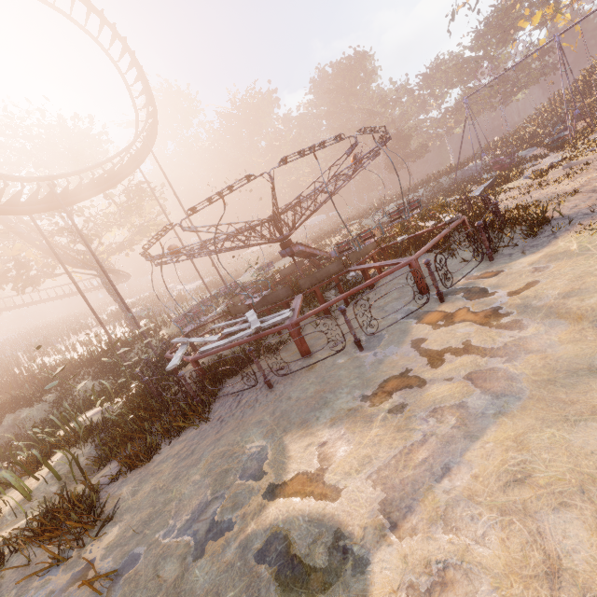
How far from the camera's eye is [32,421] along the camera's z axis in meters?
14.1

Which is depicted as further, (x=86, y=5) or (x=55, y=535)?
(x=86, y=5)

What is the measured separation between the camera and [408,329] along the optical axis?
5.74m

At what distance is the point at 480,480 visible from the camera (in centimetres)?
251

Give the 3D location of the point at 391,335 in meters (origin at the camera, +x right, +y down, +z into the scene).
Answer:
(1.82, 0.72, 5.87)

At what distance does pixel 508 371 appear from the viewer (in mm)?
3594

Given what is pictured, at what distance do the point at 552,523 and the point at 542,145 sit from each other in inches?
1232

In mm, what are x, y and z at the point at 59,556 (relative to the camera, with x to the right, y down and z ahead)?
(-3195, 3444, 3986)

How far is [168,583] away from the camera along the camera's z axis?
3.03 metres

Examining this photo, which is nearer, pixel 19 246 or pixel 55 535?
pixel 55 535

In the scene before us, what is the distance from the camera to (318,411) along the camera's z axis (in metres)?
4.60

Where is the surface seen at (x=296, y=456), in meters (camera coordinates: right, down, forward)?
(-0.03, 2.05, 3.87)

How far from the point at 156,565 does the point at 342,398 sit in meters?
2.98

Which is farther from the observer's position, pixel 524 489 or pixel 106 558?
pixel 106 558

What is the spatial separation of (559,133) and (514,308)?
25312 mm

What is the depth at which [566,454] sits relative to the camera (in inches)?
92.5

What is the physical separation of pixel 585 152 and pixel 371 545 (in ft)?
60.8

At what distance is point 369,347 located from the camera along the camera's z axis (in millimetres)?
5832

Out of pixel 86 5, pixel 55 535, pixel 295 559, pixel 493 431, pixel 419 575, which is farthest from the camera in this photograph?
pixel 86 5

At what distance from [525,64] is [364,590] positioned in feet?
220

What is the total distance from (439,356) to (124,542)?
5001mm

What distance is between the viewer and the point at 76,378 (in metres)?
15.5

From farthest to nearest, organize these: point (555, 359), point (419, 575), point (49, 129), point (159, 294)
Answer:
1. point (159, 294)
2. point (49, 129)
3. point (555, 359)
4. point (419, 575)
